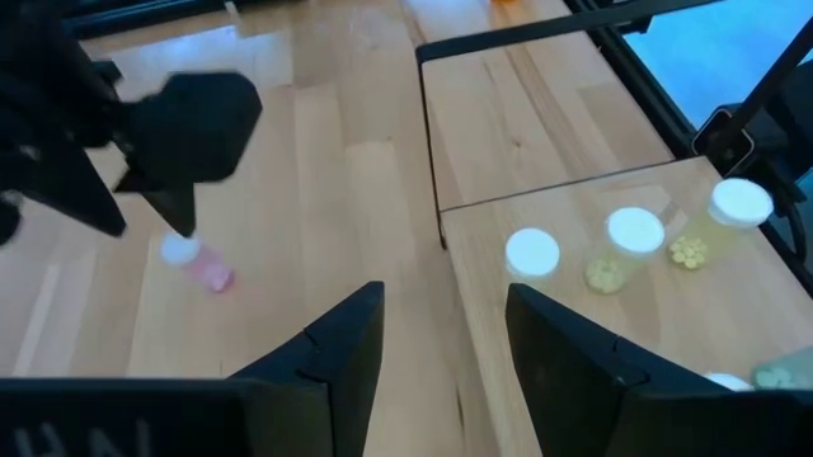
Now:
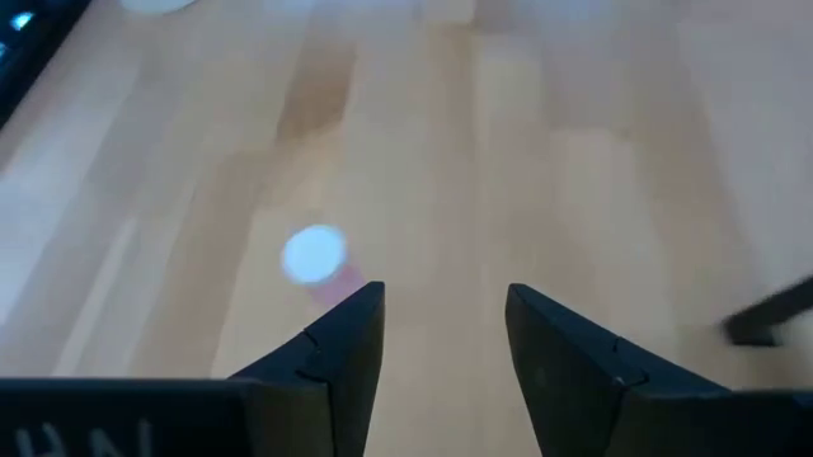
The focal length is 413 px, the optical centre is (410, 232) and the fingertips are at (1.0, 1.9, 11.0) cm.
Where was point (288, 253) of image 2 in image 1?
[166, 243]
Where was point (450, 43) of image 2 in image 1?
[280, 99]
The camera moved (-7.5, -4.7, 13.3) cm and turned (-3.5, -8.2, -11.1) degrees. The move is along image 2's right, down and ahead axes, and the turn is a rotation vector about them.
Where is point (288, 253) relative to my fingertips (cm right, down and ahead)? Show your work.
Same point in image 1: (166, 243)
Lens distortion: small
Corrected for the turn = (166, 243) rotated by (3.5, 8.2, 11.1) degrees = (244, 179)
Shift in y = 179 − 253 = -74 px
Pixels from centre = 179 − 232 = -53 px
Depth = (focal length × move down − pixels from centre × move ahead) ÷ shift = (413 × (-4.7) − (-53) × 13.3) ÷ (-74) = (-1941.1 − (-704.9)) ÷ (-74) = -1236.2 ÷ (-74) = 16.7 cm
Right of the camera = (x − centre x) × depth ÷ focal length = (288 − 410) × 16.7 ÷ 413 = -4.9 cm
Down from the camera = (y − centre y) × depth ÷ focal length = (253 − 232) × 16.7 ÷ 413 = 0.8 cm
Offset = (right, down, depth) − fingertips = (-4.9, 0.8, 16.7) − (1.0, 1.9, 11.0) = (-5.9, -1.1, 5.7) cm
Between the fingers? no
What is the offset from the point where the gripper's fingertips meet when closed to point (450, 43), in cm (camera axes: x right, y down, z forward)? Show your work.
Same point in image 1: (280, 99)
Lens distortion: small
Corrected for the turn = (280, 99) rotated by (3.5, 8.2, 11.1) degrees = (370, 58)
Shift in x = 370 − 450 = -80 px
Pixels from centre = 370 − 410 = -40 px
Depth = (focal length × move right − pixels from centre × move ahead) ÷ shift = (413 × (-7.5) − (-40) × 13.3) ÷ (-80) = (-3097.5 − (-532)) ÷ (-80) = -2565.5 ÷ (-80) = 32.1 cm
Right of the camera = (x − centre x) × depth ÷ focal length = (450 − 410) × 32.1 ÷ 413 = 3.1 cm
Down from the camera = (y − centre y) × depth ÷ focal length = (43 − 232) × 32.1 ÷ 413 = -14.7 cm
Offset = (right, down, depth) − fingertips = (3.1, -14.7, 32.1) − (1.0, 1.9, 11.0) = (2.1, -16.6, 21.1) cm
Between the fingers? no
